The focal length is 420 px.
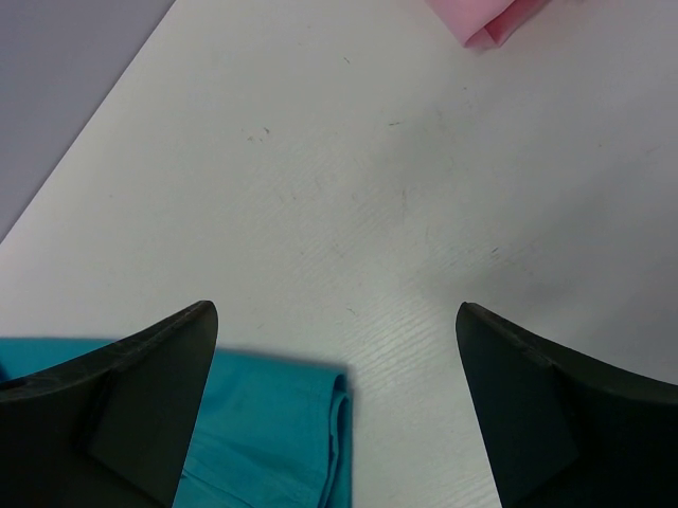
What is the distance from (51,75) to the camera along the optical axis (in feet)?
1.241

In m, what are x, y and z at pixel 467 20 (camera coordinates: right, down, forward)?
(0.073, -0.129, 0.229)

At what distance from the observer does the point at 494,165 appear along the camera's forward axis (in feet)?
0.788

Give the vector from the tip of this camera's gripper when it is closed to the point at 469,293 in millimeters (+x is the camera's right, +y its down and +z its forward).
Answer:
(81, 5, 96)

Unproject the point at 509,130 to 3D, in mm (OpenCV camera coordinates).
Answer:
(98, -70, 237)

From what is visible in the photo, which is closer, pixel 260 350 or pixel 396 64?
pixel 396 64

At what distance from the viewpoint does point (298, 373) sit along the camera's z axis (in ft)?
0.957

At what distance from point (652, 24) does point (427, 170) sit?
0.130m

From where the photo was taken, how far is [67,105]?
1.348 ft

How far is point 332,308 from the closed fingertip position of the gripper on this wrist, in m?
0.140

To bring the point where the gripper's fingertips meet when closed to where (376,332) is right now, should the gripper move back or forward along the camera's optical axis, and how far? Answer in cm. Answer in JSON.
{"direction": "forward", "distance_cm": 12.3}

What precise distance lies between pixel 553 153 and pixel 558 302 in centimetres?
8.1

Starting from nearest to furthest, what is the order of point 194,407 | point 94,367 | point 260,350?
point 94,367
point 194,407
point 260,350

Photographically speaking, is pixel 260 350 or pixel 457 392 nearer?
pixel 457 392

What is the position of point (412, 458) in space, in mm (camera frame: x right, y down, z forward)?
(47, 129, 259)

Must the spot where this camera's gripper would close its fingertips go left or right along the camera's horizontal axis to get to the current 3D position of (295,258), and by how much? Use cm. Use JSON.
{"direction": "left", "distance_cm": 2.7}

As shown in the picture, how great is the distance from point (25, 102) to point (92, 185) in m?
0.092

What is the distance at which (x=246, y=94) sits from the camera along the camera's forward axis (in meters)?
0.330

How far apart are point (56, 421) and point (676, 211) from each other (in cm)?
25.3

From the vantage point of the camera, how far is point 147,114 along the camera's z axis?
386mm

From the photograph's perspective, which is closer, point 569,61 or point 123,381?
point 123,381

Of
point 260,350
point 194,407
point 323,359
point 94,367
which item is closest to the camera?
point 94,367

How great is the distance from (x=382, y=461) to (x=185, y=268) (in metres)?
0.219

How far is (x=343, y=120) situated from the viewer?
0.945 feet

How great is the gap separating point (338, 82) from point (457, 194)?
4.63 inches

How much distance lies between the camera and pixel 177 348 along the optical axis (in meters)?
0.115

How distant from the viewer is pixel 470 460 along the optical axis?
0.794 feet
